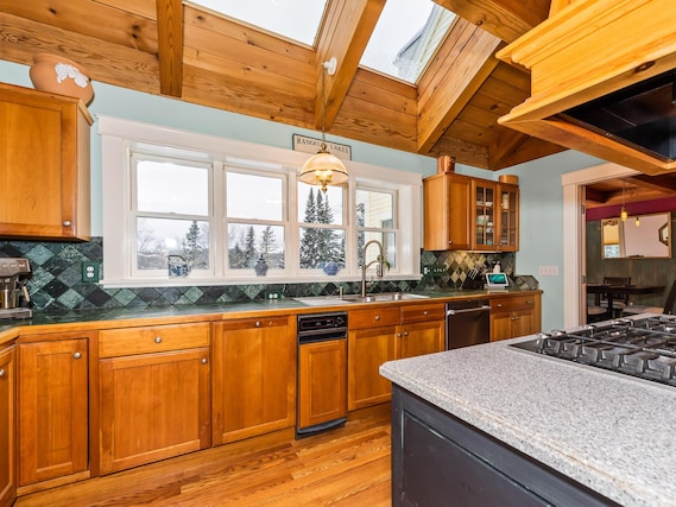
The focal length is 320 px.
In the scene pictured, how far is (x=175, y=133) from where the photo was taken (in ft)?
8.19

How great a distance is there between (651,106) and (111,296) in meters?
2.98

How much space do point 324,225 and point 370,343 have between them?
4.03 feet

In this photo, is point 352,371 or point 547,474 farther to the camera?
point 352,371

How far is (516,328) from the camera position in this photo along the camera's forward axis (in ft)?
11.1

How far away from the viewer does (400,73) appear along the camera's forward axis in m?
3.19

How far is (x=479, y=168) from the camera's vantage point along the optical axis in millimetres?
4057

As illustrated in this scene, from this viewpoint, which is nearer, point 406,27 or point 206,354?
point 206,354

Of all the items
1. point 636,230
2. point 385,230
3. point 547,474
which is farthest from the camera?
point 636,230

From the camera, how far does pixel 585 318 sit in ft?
11.0

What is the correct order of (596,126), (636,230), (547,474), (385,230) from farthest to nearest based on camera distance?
(636,230) → (385,230) → (596,126) → (547,474)

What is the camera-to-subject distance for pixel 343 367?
2441 mm

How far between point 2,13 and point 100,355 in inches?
86.5

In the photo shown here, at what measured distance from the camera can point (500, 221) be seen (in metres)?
3.78

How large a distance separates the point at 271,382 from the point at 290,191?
64.3 inches

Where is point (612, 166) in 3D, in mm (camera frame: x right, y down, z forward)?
(2652, -835, 3007)

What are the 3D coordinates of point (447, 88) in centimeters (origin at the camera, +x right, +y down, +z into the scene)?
(107, -160, 310)

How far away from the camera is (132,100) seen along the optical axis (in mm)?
2424

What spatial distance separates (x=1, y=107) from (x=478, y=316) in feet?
12.1

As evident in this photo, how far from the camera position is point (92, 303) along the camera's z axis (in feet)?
7.44

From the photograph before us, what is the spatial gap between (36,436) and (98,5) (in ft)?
8.51

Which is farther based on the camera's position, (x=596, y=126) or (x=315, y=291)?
(x=315, y=291)

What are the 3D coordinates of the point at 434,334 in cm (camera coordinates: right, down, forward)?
(86, 72, 283)
